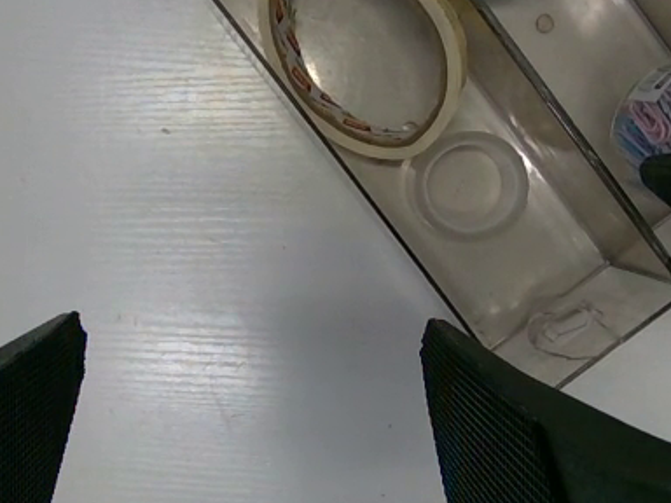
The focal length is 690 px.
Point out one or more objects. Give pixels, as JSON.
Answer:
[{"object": "whitish tape ring", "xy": [425, 182]}, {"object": "tan tape ring", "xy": [441, 68]}]

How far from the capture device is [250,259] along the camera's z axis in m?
0.323

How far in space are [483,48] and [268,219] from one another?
120mm

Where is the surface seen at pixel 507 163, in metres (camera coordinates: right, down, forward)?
(0.075, -0.039, 0.308)

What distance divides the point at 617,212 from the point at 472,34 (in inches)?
3.68

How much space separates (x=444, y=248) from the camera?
1.075ft

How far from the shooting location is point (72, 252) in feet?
1.040

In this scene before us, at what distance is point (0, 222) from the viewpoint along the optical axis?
313 mm

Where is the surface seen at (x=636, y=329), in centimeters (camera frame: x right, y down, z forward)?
(11.7, 3.0, 27.6)

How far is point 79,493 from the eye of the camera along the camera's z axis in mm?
333

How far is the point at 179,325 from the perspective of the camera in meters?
0.325

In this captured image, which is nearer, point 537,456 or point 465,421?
point 537,456

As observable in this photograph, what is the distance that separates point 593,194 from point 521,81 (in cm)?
6.1

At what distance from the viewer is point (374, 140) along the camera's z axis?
0.298 m

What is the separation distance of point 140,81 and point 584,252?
223 millimetres

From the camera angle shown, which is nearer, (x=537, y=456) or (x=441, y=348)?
(x=537, y=456)

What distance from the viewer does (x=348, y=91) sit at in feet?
1.029

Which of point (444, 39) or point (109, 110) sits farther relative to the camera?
point (109, 110)
